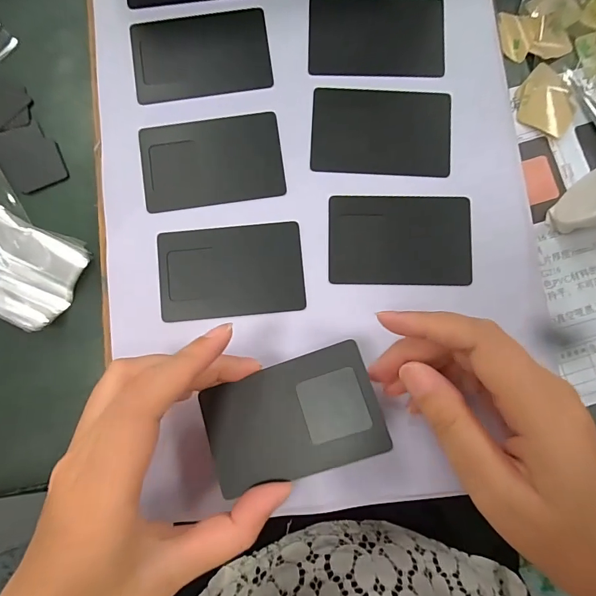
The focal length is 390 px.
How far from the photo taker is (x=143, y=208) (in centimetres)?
23.7

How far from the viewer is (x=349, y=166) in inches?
9.56

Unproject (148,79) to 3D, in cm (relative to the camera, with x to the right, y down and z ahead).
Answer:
(-9.4, -13.7, 24.6)

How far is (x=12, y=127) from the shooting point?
0.26m

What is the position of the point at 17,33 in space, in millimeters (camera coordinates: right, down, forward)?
(-189, -178, 264)

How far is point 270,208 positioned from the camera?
240 mm

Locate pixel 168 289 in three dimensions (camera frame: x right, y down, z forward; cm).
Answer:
(-7.7, -0.5, 23.2)

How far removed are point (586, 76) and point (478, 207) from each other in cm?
12.5

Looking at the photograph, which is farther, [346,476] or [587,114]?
[587,114]

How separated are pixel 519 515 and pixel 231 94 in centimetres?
26.8

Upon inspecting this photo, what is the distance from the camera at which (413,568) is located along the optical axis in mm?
307

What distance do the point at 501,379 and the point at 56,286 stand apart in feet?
0.83

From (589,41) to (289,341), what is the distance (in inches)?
11.09

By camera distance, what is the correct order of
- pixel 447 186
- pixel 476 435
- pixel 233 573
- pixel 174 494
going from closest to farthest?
pixel 476 435 < pixel 174 494 < pixel 447 186 < pixel 233 573

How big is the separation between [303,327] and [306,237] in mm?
54

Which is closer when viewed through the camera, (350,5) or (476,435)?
(476,435)

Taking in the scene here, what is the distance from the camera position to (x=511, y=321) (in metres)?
0.23

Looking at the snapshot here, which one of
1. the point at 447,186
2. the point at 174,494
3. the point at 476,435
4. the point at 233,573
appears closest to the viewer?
the point at 476,435

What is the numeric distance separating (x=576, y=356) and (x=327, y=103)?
221 mm

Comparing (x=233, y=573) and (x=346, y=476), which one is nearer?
(x=346, y=476)

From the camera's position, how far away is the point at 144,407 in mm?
142

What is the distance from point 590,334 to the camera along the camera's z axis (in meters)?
0.25

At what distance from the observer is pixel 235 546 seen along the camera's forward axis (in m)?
0.17
